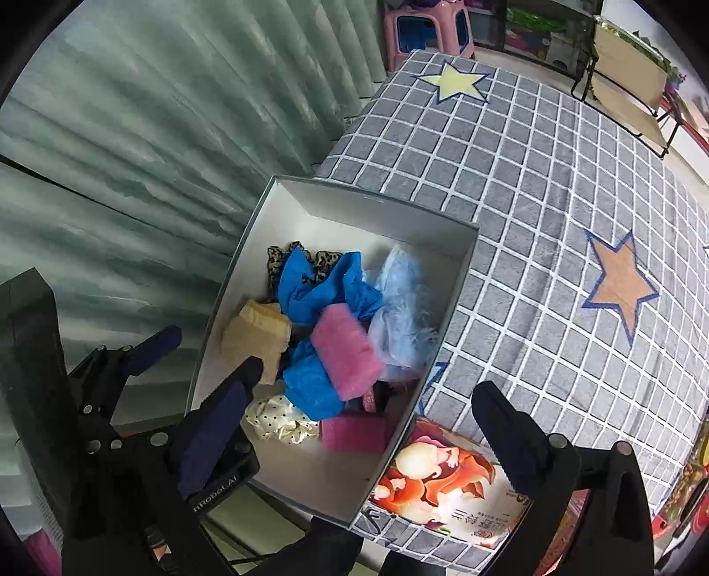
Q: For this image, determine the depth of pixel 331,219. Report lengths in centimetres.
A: I'd estimate 32.0 cm.
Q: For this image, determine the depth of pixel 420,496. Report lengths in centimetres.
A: I'd estimate 19.8 cm.
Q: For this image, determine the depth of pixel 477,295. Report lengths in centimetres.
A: I'd estimate 27.5 cm.
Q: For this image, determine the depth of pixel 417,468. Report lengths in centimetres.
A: I'd estimate 20.4 cm.
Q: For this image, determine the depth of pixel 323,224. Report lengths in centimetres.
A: I'd estimate 32.7 cm.
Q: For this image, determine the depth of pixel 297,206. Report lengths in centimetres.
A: I'd estimate 30.5 cm.
